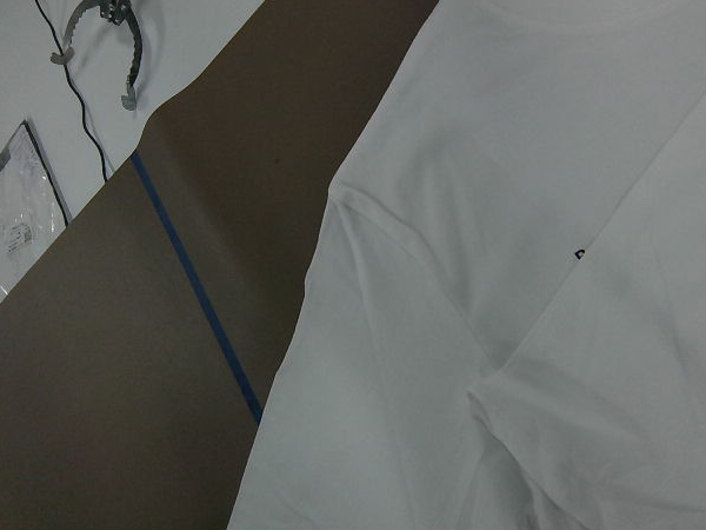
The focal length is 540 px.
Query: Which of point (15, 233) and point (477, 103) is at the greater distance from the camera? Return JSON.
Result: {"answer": "point (15, 233)"}
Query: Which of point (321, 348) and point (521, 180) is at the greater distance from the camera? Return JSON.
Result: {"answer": "point (321, 348)"}
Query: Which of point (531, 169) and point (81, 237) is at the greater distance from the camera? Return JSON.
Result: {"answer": "point (81, 237)"}
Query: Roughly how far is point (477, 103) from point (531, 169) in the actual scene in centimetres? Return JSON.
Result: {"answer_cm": 5.6}
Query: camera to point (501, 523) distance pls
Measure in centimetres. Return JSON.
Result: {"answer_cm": 32.4}
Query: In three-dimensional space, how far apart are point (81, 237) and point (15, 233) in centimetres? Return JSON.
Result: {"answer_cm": 31.9}
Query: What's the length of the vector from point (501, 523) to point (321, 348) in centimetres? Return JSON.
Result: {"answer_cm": 16.0}
